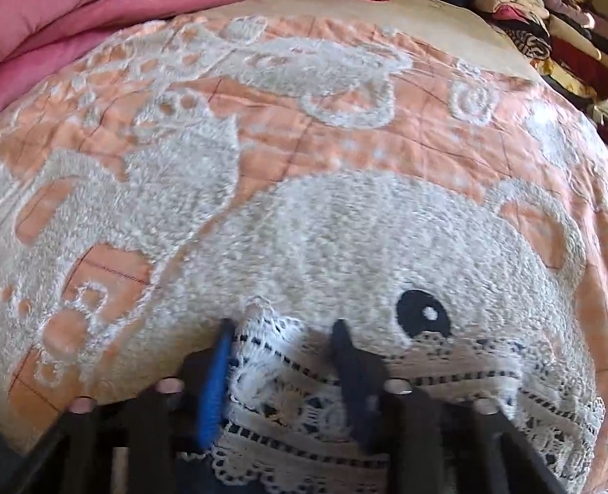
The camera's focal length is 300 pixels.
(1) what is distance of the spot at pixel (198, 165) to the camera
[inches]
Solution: 6.6 inches
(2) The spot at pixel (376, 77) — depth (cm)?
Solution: 24.2 centimetres
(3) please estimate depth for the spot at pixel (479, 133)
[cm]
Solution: 22.1 centimetres
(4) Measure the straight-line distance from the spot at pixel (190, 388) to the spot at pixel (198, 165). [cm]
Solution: 13.2 centimetres
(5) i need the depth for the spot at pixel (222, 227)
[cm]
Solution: 14.4 centimetres
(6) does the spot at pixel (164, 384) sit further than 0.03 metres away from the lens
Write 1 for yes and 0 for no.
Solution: 1
